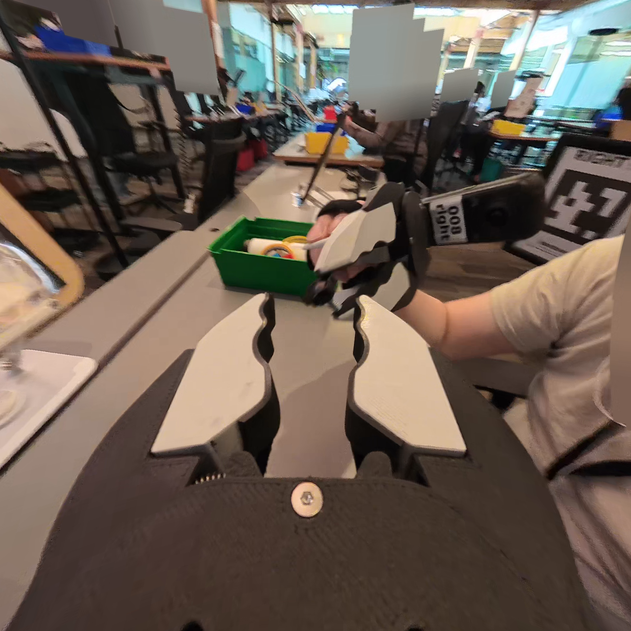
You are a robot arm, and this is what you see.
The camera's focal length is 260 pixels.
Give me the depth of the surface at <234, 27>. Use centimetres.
495.7 cm.
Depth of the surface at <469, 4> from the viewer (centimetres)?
452.0 cm.
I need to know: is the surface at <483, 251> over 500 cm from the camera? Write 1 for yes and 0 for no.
0
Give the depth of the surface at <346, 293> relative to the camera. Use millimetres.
209 mm.
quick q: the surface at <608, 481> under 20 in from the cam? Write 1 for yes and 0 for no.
1
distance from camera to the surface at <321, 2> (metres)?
4.601 m.
